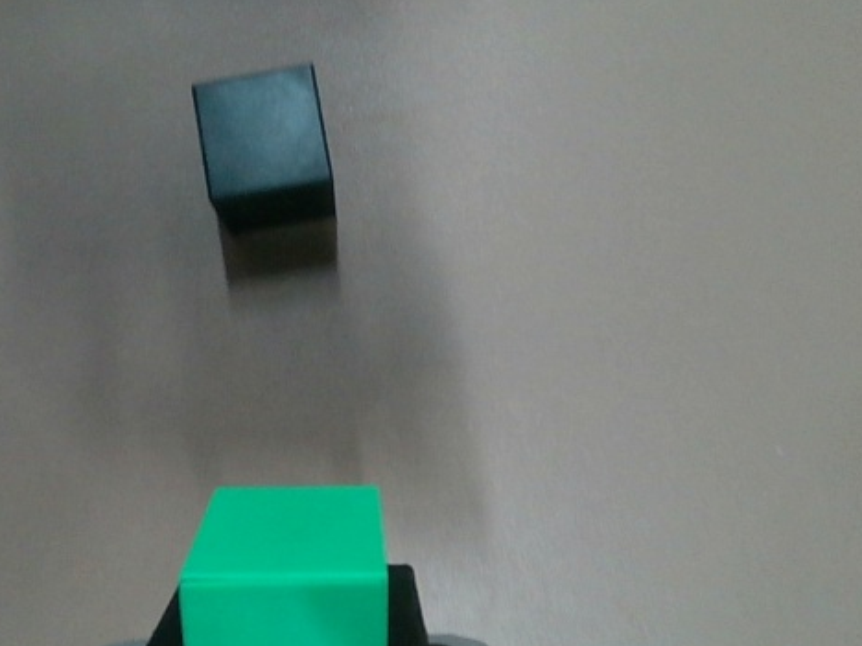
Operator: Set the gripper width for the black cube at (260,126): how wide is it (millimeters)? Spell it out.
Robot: thirty-three millimetres
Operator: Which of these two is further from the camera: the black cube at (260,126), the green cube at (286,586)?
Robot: the black cube
